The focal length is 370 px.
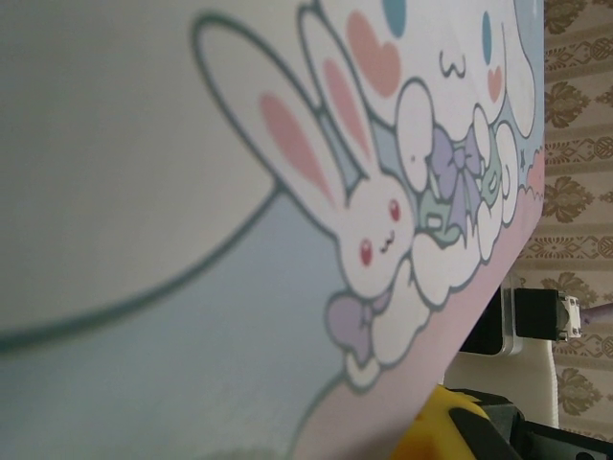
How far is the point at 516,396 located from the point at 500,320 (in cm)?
4.0

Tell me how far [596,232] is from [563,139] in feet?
0.470

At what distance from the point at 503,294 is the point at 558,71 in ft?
1.780

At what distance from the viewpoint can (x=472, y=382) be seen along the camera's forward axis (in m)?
0.198

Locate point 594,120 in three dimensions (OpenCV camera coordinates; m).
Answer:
(0.409, -0.158, 0.530)

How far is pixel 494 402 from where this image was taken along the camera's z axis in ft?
0.441

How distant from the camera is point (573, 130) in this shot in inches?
21.35

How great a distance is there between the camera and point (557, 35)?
552 mm

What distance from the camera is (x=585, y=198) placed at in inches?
21.05

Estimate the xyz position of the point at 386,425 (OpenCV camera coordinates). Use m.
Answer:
(0.012, 0.031, 0.058)

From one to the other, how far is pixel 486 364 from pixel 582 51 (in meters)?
0.570

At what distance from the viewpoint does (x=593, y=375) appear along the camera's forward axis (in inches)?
20.76

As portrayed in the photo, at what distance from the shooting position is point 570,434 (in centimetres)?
14.8

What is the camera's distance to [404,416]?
0.061m

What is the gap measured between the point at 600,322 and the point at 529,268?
0.113 m

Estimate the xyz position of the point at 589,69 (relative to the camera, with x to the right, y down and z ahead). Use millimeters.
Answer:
(404, -233, 533)

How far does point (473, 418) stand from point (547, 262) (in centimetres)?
59.7

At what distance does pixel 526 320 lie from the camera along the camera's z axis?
0.169 metres
